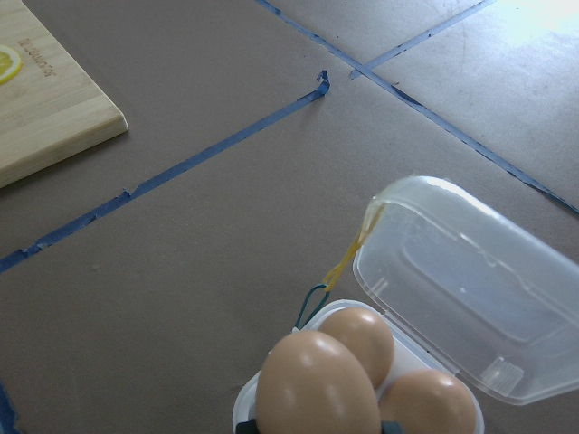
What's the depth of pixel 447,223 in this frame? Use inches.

Pixel 447,223 sits about 6.3 in away.

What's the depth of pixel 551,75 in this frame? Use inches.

Pixel 551,75 sits about 18.0 in away.

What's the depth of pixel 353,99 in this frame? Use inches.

Pixel 353,99 sits about 16.2 in away.

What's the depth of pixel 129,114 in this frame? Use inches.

Pixel 129,114 sits about 14.9 in away.

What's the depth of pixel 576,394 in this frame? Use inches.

Pixel 576,394 sits about 10.2 in away.

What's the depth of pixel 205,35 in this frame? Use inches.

Pixel 205,35 sits about 18.0 in away.

